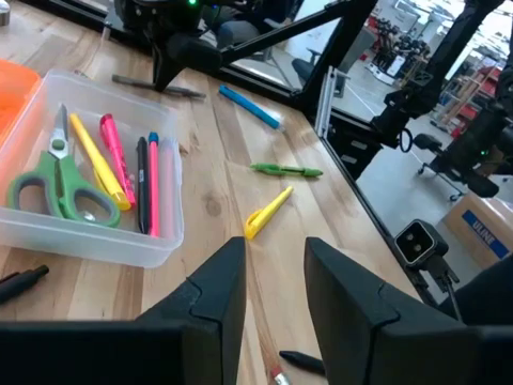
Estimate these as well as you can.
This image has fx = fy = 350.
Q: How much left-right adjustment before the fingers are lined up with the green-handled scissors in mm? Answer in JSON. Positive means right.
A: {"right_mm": -164}
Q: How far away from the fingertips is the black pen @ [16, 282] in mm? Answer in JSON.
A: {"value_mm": 181}
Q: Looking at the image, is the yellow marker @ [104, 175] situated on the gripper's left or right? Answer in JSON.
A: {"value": "left"}
